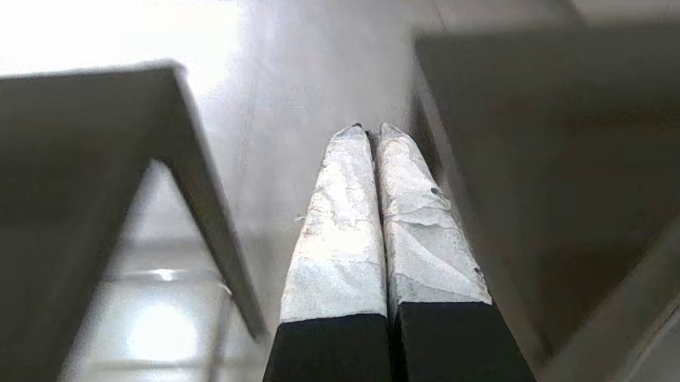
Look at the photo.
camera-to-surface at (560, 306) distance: 11.7 inches
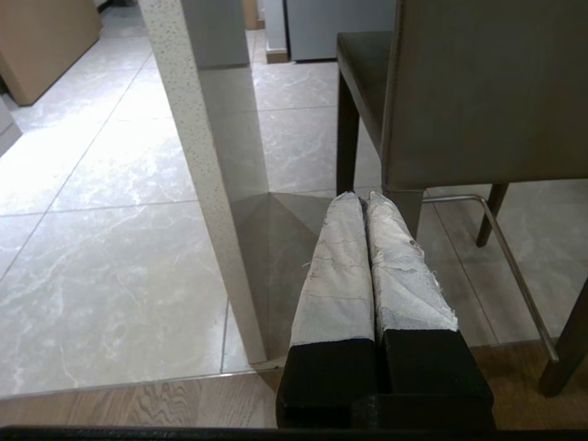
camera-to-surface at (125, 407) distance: 33.0 inches
